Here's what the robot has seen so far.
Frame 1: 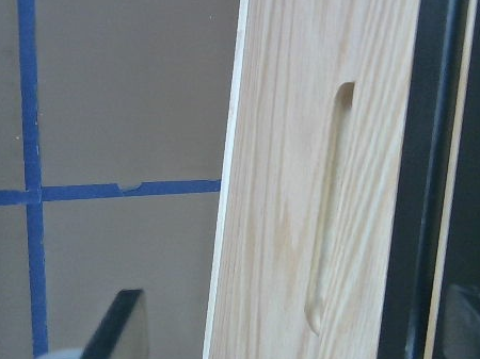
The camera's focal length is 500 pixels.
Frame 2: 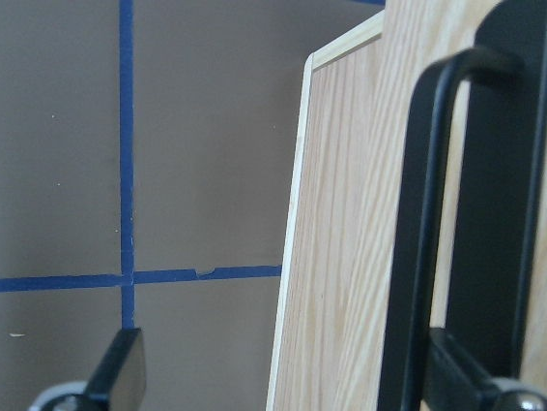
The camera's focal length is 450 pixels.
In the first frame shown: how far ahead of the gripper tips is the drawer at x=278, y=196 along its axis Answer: about 136 millimeters
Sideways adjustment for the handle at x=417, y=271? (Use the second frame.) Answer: right: 39 millimeters
